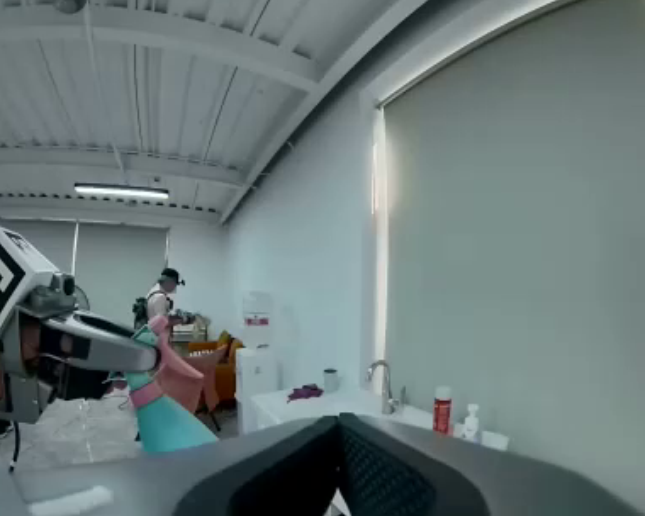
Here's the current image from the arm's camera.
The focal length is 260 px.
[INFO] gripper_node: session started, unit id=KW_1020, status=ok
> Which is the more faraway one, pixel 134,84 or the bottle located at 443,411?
pixel 134,84
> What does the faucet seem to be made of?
The faucet seems to be made of shiny metal.
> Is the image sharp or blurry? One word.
Blurry
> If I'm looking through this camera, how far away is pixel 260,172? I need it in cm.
318
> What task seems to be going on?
Possibly cleaning, using a spray bottle
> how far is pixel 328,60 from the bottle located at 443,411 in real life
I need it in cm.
208
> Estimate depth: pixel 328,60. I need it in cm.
154
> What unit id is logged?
KW_1020
